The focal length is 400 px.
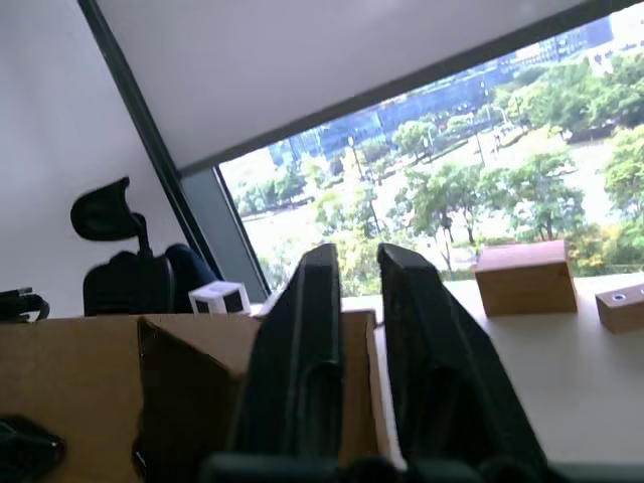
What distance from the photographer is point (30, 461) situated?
18.9 centimetres

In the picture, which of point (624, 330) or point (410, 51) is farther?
point (410, 51)

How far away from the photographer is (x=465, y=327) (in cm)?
7.1

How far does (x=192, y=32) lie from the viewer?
0.80 m

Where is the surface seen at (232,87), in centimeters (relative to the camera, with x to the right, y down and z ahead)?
(-17.5, -30.3, 81.2)

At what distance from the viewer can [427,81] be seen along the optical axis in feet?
2.15

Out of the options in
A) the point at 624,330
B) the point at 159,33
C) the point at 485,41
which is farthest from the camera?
the point at 159,33

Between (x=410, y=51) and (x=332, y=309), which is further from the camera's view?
(x=410, y=51)

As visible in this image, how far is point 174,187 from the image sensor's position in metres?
1.00

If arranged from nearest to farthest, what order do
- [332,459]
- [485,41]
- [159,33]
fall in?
[332,459], [485,41], [159,33]

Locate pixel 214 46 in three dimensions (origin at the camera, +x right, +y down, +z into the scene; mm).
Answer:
(-207, -377, 793)

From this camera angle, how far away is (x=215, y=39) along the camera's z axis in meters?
0.79

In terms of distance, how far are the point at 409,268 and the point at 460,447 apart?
3.4 centimetres

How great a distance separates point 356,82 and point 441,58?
15.1 cm

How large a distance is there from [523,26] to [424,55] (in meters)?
0.15

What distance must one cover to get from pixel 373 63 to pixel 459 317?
699mm

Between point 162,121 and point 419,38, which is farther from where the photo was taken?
point 162,121

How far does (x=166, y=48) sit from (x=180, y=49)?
3.5 centimetres

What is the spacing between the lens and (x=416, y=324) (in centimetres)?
7.0

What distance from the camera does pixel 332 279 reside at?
0.266 ft

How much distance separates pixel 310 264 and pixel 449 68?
64.8 centimetres

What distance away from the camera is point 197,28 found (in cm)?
79.0

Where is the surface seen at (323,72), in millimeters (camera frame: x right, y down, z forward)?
(10, -300, 735)
